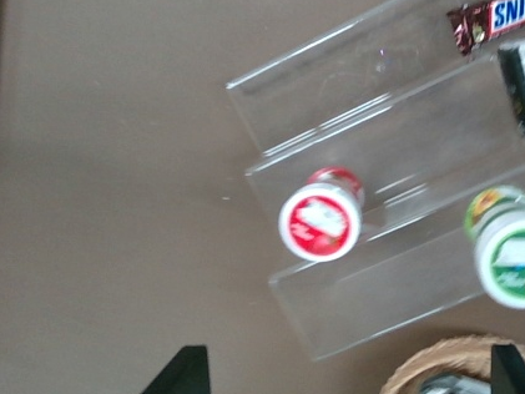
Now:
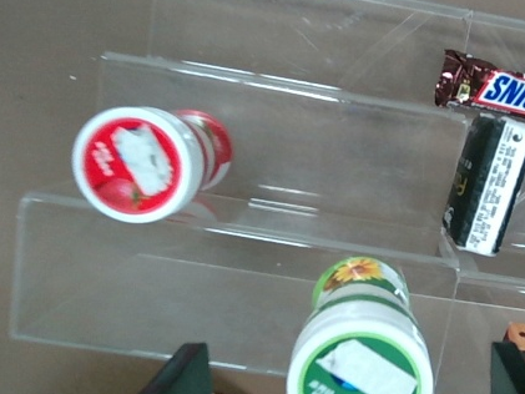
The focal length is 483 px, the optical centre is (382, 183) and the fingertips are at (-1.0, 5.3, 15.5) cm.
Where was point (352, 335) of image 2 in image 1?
[504, 238]
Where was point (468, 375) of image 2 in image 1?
out of view
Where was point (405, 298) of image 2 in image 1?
out of view
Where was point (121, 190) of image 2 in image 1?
[322, 242]
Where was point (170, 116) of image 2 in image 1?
[318, 184]
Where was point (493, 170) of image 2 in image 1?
out of view
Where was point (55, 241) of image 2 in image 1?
[299, 296]
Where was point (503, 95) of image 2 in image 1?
[507, 17]
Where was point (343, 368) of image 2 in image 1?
[511, 259]
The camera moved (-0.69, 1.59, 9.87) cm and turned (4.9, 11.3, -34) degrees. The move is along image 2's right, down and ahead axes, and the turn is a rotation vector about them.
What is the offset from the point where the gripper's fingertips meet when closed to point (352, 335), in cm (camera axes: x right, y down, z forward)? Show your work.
Same point in image 1: (504, 238)
Lens distortion: small
Corrected for the turn = (504, 238) rotated by (-4.9, -11.3, 34) degrees = (350, 308)
Shift in y = 308 - 335 = -27 px
Pixels from centre = 308 - 183 = 125 px
Depth = (focal length × move down - pixels from centre × move ahead) / shift = (483 × 1.59 - 125 × 9.87) / (-27) = (767.97 - 1233.75) / (-27) = -465.78 / (-27) = 17.3 cm
Right of the camera = (x - centre x) × depth / focal length = (352 - 382) × 17.3 / 483 = -1.1 cm
Down from the camera = (y - centre y) × depth / focal length = (335 - 183) × 17.3 / 483 = 5.4 cm
From the fingertips = (right, down, depth) - fingertips = (-1.1, 5.4, 17.3) - (-1.0, 5.3, 15.5) = (-0.1, 0.1, 1.8) cm
Is that point where the fingertips would close? no
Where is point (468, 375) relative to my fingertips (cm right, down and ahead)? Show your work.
Same point in image 1: out of view, so can't triangulate
Estimated depth ≈ 26.9 cm
Right of the camera = (x - centre x) × depth / focal length = (468 - 382) × 26.9 / 483 = 4.8 cm
Down from the camera = (y - centre y) × depth / focal length = (375 - 183) × 26.9 / 483 = 10.7 cm
From the fingertips = (right, down, depth) - fingertips = (4.8, 10.7, 26.9) - (-1.0, 5.3, 15.5) = (5.8, 5.4, 11.4) cm
Is that point where the fingertips would close? no
